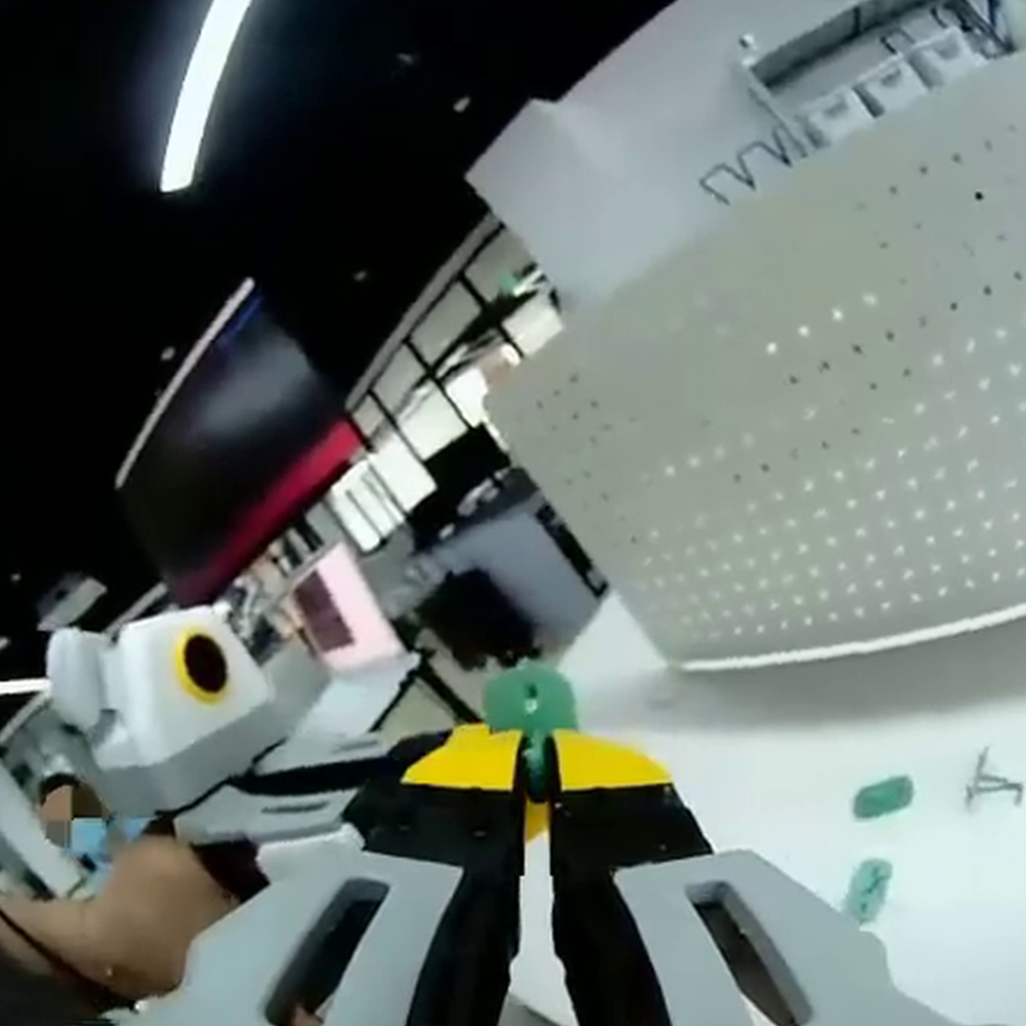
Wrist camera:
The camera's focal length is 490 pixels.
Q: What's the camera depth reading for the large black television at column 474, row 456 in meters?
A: Depth: 3.149 m.
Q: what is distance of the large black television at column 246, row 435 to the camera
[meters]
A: It's about 0.669 m away.
